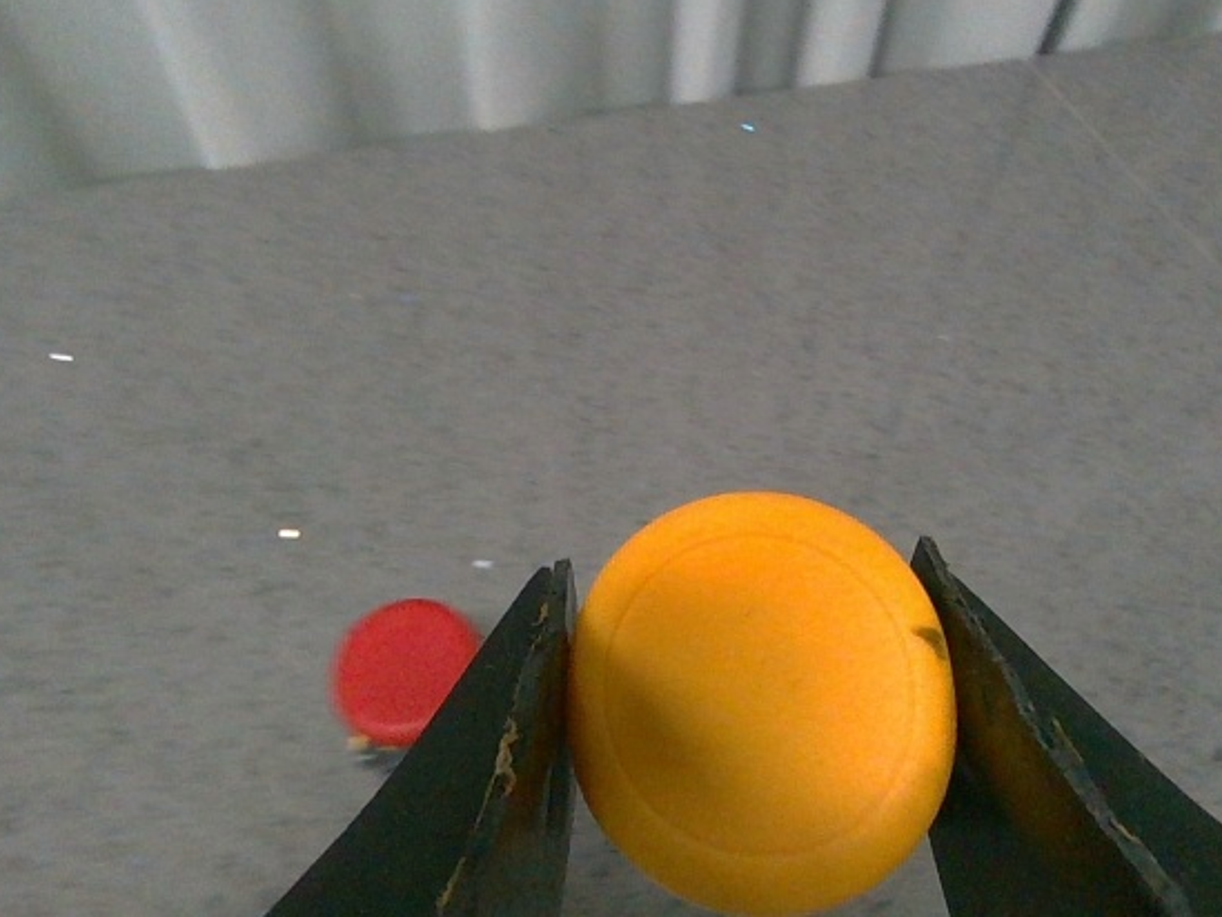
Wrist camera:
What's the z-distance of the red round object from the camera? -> roughly 22.8 centimeters
